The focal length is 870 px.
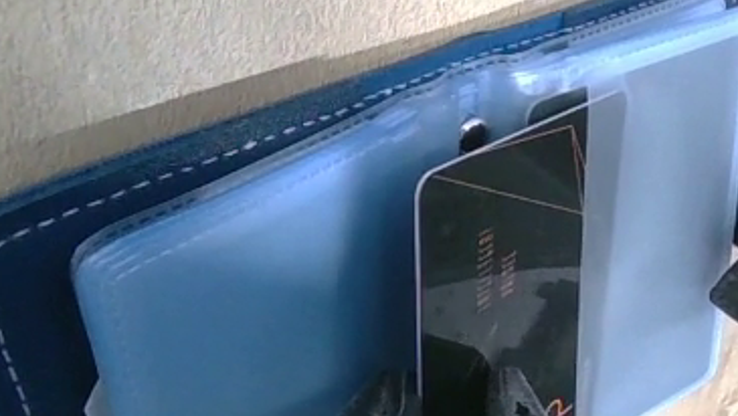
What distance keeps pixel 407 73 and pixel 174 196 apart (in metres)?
0.041

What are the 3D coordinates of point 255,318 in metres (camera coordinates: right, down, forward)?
(-0.015, 0.015, 0.121)

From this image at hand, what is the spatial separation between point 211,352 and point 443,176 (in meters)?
0.039

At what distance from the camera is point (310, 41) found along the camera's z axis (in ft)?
0.409

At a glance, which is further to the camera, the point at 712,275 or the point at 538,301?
the point at 712,275

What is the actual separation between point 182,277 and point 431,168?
40mm

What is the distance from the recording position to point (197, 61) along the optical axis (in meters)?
0.116

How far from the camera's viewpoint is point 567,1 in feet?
0.504

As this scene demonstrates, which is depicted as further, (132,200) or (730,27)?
(730,27)

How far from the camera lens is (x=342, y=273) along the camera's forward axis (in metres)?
0.128

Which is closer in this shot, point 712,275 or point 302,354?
point 302,354

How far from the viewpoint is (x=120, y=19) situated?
0.108 m

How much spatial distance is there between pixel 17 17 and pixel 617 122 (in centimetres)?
9.6

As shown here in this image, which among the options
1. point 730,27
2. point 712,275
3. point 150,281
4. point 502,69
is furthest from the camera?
point 712,275

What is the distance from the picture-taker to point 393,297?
0.444 feet

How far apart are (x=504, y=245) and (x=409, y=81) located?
30mm

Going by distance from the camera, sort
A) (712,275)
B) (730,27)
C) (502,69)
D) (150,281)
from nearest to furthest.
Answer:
(150,281), (502,69), (730,27), (712,275)

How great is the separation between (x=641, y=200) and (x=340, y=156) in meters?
0.071

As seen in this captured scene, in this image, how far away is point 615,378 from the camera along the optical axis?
0.180m

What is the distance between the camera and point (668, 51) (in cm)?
15.4

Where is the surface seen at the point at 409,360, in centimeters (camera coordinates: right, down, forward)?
(0.7, 2.5, 14.2)

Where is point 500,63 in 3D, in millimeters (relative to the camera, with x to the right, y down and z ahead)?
(22, -23, 140)

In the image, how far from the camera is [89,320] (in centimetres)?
10.9
